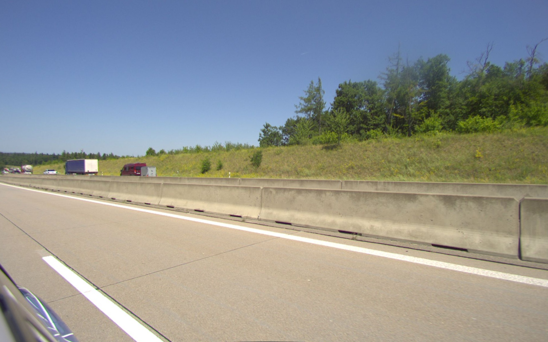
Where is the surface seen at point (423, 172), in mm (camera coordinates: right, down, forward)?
(15234, 252, 28250)

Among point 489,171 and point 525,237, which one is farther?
point 489,171

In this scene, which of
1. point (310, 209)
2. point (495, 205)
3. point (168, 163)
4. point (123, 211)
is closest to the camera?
point (495, 205)

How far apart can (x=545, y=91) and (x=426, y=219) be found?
173ft

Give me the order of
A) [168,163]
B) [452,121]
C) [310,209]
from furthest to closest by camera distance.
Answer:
[168,163], [452,121], [310,209]

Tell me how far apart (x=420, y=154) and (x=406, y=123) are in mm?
23461

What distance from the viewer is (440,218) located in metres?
5.54

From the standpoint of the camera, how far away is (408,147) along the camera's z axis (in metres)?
33.4

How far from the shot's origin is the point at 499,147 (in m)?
27.3

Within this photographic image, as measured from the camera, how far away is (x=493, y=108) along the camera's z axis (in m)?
47.2

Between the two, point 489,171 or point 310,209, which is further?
point 489,171

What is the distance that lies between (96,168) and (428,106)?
2769 inches

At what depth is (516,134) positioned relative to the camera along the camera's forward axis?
27792 millimetres

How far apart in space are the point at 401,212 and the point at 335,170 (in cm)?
2985

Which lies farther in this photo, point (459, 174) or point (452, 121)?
point (452, 121)

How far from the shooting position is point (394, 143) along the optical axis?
35.3m

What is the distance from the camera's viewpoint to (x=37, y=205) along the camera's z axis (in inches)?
536

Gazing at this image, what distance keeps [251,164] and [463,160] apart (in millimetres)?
29458

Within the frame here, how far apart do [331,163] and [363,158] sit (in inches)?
165

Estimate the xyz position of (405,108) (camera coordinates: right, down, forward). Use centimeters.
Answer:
(2993, -1317, 6283)

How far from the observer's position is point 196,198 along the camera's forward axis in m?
10.9

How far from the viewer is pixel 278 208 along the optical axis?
8218 mm

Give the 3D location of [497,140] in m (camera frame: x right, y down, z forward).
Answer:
(22.68, -2.91, 28.30)
